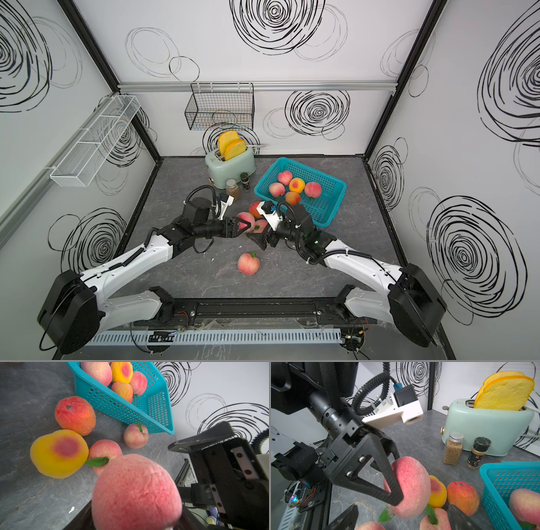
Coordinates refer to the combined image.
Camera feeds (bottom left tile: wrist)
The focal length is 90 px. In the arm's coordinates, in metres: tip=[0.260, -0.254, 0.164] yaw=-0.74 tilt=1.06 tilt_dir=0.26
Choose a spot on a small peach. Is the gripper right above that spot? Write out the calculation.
Small peach: pixel (136, 436)
Spot straight below the gripper: (83, 491)
Gap right in the picture ~ 0.098 m
Gap up in the picture ~ 0.133 m
Picture right, in the arm's axes = (cos(yaw), sin(yaw)) = (cos(-0.74), sin(-0.74)) = (0.738, -0.674)
Picture up, in the arm's axes = (-sin(yaw), cos(yaw)) = (0.674, 0.738)
Move = gap right * picture right + gap up * picture up = 0.098 * (0.738, -0.674) + 0.133 * (0.674, 0.738) = (0.162, 0.032) m
New position = tip + move = (0.260, -0.254) + (0.162, 0.032) = (0.422, -0.222) m
Length of the move = sqrt(0.162**2 + 0.032**2) = 0.165 m
Lined up (within 0.02 m)? 0.165 >= 0.02, so no
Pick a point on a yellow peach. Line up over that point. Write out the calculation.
Yellow peach: pixel (58, 453)
Spot straight below the gripper: (83, 491)
Gap right in the picture ~ -0.063 m
Gap up in the picture ~ 0.052 m
Picture right, in the arm's axes = (cos(yaw), sin(yaw)) = (cos(-0.74), sin(-0.74)) = (0.738, -0.674)
Picture up, in the arm's axes = (-sin(yaw), cos(yaw)) = (0.674, 0.738)
Move = gap right * picture right + gap up * picture up = -0.063 * (0.738, -0.674) + 0.052 * (0.674, 0.738) = (-0.011, 0.081) m
New position = tip + move = (0.260, -0.254) + (-0.011, 0.081) = (0.249, -0.173) m
Length of the move = sqrt((-0.011)**2 + 0.081**2) = 0.082 m
Lined up to begin with (within 0.02 m)? 0.082 >= 0.02, so no
